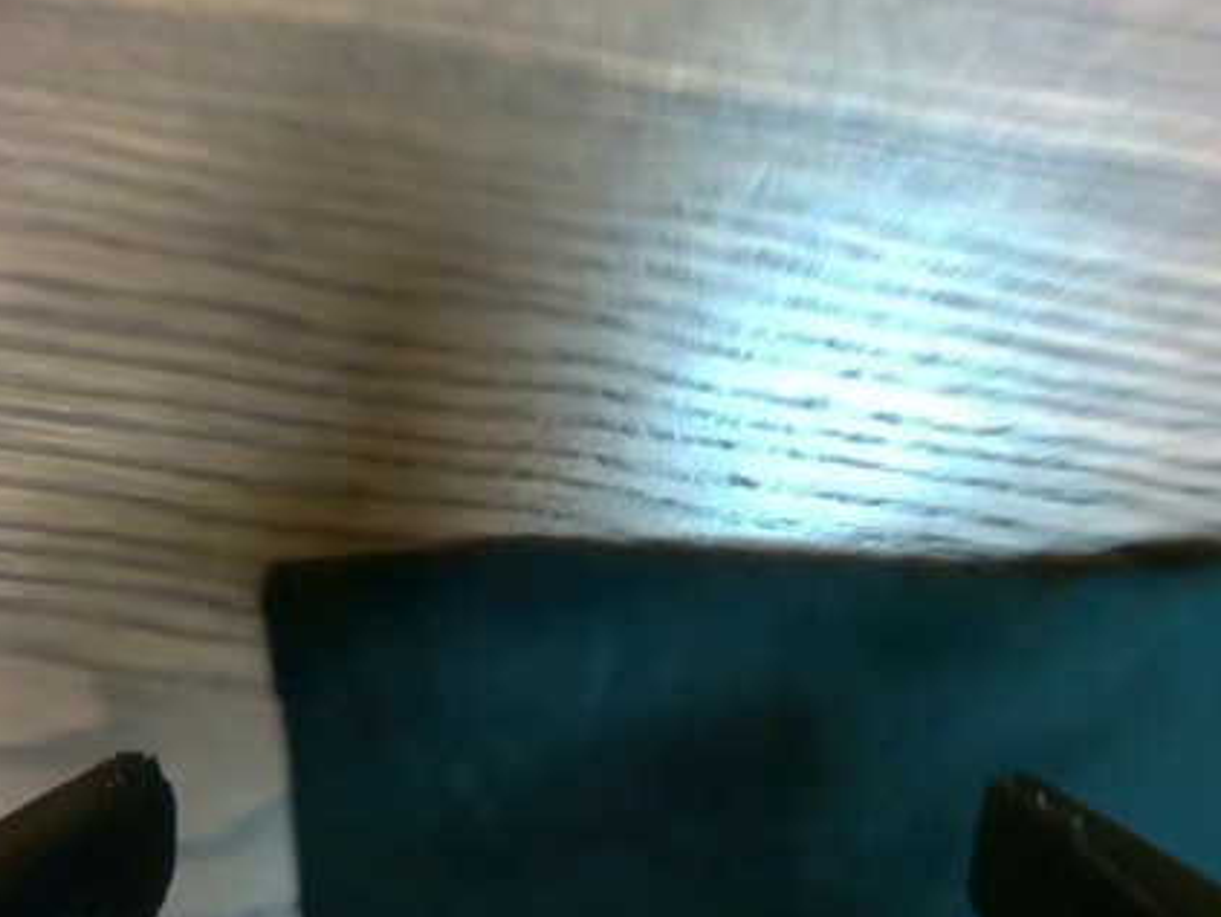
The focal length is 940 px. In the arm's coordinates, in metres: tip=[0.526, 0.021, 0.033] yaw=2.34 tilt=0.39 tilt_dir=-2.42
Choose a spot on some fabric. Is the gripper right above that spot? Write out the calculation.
Fabric: at (646, 750)
Where the gripper would land: (569, 707)
Gap right in the picture: about 0.011 m
Gap up in the picture: about -0.006 m
Picture right, in the arm's axes = (cos(yaw), sin(yaw)) = (cos(2.34), sin(2.34)) = (-0.696, 0.718)
Picture up, in the arm's axes = (-sin(yaw), cos(yaw)) = (-0.718, -0.696)
Move = gap right * picture right + gap up * picture up = 0.011 * (-0.696, 0.718) + (-0.006) * (-0.718, -0.696) = (-0.003, 0.012) m
Target = tip + move = (0.526, 0.021) + (-0.003, 0.012) = (0.523, 0.033) m
Distance to move = sqrt((-0.003)^2 + 0.012^2) = 0.012 m
Lined up (within 0.02 m)? 0.012 < 0.02, so yes
